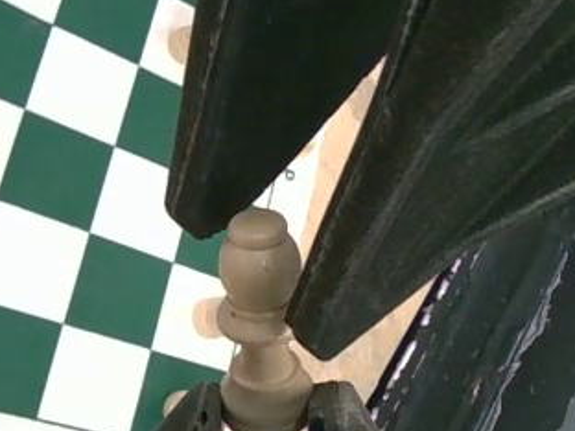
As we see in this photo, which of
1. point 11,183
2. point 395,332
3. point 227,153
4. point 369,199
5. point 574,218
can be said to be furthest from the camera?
point 574,218

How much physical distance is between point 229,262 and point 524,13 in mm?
62

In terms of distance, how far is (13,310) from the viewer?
0.294m

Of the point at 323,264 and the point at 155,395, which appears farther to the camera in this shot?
the point at 155,395

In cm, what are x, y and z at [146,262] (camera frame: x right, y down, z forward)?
(-5.7, 1.9, 32.3)

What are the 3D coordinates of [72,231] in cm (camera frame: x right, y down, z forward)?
(-8.2, 0.6, 30.9)

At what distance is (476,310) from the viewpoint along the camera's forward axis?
414mm

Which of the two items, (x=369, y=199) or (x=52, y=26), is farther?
(x=52, y=26)

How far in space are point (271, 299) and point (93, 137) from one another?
212 millimetres

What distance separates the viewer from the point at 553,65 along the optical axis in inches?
3.82

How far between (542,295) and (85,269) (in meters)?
0.258

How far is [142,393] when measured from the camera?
0.314 metres

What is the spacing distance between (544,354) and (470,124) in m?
0.367

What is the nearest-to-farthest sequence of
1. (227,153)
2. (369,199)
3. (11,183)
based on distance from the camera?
(369,199) → (227,153) → (11,183)

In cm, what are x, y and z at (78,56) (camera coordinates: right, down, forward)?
(-8.2, -6.3, 32.2)

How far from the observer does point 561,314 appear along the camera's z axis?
44.3cm

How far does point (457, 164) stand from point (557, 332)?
1.218 feet

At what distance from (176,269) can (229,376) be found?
0.196 meters

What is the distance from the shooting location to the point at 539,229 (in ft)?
1.469

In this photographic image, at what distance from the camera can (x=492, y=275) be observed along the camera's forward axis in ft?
1.389

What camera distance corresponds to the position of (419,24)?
0.288 ft

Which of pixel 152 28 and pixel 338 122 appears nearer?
pixel 152 28

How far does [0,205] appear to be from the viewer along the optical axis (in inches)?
11.69
